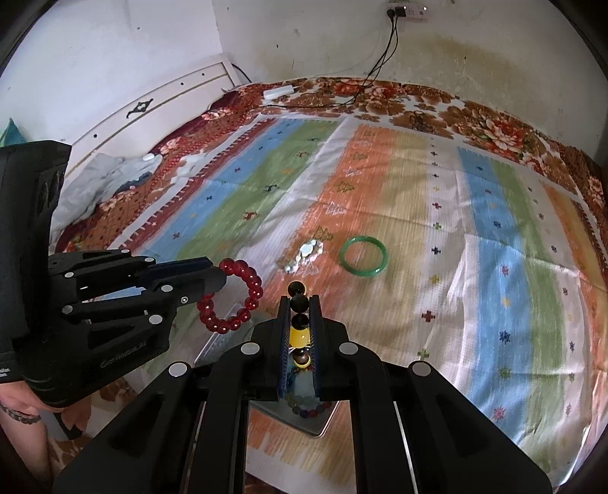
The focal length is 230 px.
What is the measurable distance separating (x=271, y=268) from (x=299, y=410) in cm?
20.6

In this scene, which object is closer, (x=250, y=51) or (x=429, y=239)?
(x=429, y=239)

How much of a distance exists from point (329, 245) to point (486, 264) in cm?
27.3

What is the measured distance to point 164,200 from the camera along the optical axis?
1.687ft

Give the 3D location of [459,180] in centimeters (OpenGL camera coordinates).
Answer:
(36.8, 16.2, -44.4)

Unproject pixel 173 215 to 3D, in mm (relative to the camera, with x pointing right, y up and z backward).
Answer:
(-293, 77, -468)

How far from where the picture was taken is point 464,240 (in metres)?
0.336

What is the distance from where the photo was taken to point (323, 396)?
0.226 feet

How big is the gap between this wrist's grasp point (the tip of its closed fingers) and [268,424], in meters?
0.181

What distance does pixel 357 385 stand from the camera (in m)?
0.064

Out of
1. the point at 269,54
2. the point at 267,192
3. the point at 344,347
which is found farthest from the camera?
the point at 269,54

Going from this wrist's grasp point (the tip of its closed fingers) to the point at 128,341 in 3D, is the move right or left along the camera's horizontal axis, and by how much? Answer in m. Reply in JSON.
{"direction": "left", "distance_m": 0.074}

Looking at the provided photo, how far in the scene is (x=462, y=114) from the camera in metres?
0.631

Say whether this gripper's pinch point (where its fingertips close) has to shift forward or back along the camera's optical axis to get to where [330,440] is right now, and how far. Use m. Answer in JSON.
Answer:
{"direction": "forward", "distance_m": 0.058}

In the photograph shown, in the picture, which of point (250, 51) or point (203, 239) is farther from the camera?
point (250, 51)

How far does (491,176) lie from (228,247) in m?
0.664

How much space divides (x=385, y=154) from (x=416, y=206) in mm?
206

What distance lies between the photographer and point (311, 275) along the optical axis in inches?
13.31

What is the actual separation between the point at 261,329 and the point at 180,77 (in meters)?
1.244

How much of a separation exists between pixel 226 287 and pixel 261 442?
22.2 centimetres

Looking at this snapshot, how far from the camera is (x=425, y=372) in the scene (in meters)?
0.065

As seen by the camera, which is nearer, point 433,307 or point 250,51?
point 433,307

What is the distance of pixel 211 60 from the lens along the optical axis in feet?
2.889

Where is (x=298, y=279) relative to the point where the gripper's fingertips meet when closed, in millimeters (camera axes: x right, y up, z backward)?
(-8, -7, -206)

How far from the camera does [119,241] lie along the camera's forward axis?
16.57 inches

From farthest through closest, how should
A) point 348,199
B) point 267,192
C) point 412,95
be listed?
point 412,95, point 267,192, point 348,199

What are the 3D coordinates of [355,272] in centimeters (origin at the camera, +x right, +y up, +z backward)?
(7.6, -3.3, -33.1)
